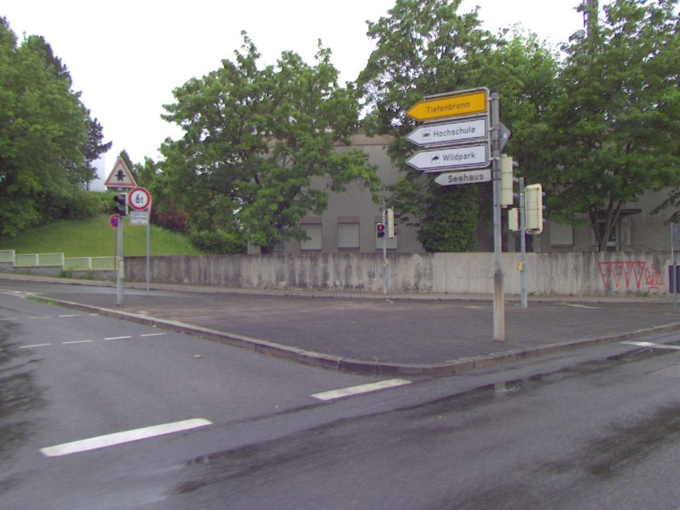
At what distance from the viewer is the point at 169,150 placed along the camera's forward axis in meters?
29.0

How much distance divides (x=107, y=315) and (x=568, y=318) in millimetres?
10728

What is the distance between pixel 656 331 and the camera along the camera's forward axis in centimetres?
1270

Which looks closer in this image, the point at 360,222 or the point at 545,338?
the point at 545,338

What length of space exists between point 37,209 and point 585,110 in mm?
40339

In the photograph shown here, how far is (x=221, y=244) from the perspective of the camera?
5117 centimetres

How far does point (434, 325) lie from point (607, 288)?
703 inches

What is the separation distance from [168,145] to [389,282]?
45.4 ft

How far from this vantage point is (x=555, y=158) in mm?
28412

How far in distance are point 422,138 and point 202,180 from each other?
18725 mm

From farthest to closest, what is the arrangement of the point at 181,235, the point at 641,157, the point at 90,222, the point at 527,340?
the point at 181,235
the point at 90,222
the point at 641,157
the point at 527,340

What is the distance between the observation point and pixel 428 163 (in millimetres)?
10737

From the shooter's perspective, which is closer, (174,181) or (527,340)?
(527,340)

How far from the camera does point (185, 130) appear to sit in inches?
1049

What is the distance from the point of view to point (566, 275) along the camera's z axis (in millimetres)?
26325

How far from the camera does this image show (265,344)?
920 cm

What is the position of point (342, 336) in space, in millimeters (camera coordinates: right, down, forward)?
(29, 1332, 9864)

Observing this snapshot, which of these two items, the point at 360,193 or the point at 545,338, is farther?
the point at 360,193

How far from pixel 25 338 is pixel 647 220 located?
34216 mm

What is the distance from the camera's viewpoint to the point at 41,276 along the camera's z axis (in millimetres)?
28217

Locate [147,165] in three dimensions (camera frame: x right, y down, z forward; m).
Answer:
(-9.41, -4.21, 27.54)

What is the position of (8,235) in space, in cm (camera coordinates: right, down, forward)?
(-2490, -136, 4169)

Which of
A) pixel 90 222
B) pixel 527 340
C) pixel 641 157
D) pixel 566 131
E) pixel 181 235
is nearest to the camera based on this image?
pixel 527 340
